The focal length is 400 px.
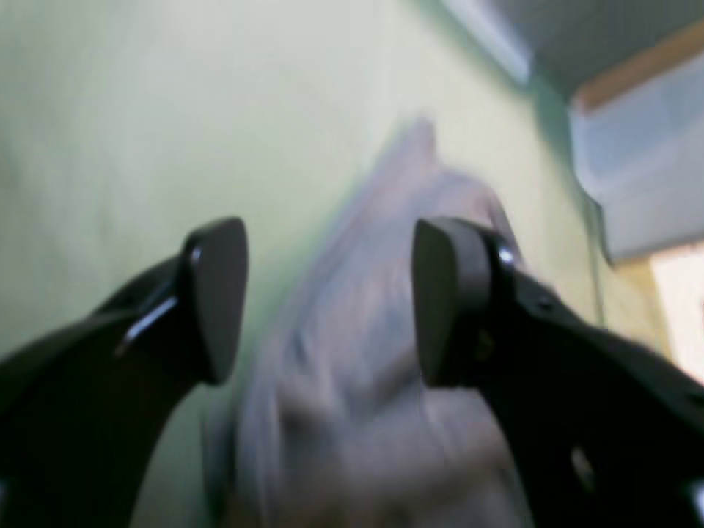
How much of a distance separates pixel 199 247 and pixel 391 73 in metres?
0.320

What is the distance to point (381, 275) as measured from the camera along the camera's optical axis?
0.277 meters

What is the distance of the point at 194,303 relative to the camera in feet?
0.274

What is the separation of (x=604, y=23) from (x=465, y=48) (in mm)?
225

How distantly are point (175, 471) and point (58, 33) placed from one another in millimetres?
224

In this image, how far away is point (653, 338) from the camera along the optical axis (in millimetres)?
535

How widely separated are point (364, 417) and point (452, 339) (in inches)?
6.33

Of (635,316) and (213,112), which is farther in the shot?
(635,316)

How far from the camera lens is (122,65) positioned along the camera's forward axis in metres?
0.211

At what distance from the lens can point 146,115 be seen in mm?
211

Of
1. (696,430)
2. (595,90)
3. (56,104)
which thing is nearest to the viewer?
(696,430)

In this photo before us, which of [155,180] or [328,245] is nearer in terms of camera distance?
[155,180]

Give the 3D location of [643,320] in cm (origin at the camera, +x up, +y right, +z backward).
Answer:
(-7.3, 37.7, -52.9)

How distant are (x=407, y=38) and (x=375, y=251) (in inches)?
9.24

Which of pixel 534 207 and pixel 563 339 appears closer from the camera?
pixel 563 339

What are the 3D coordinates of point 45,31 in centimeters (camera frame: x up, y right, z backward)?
(11.7, -15.4, -19.2)

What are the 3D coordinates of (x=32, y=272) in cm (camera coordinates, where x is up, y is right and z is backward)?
(-0.4, -13.6, -16.2)

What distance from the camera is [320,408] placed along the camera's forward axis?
0.219 m

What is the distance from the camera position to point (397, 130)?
0.336m

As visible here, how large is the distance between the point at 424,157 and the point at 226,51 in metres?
0.177

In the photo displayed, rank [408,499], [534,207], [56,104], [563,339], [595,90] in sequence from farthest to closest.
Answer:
1. [595,90]
2. [534,207]
3. [408,499]
4. [56,104]
5. [563,339]

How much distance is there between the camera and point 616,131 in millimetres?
598

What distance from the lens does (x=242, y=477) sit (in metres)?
0.188
